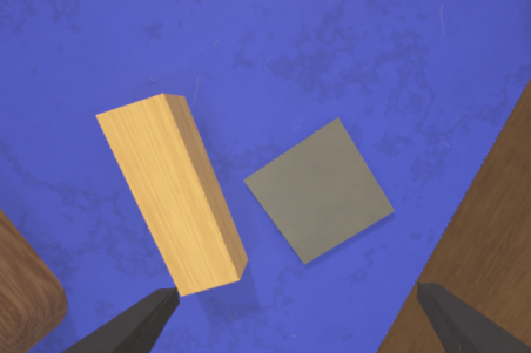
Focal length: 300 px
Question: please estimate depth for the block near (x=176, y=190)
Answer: Roughly 19.8 centimetres.

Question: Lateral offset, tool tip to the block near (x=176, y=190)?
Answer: It comes to 8.1 centimetres to the left.

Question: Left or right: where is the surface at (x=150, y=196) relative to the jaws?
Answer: The answer is left.

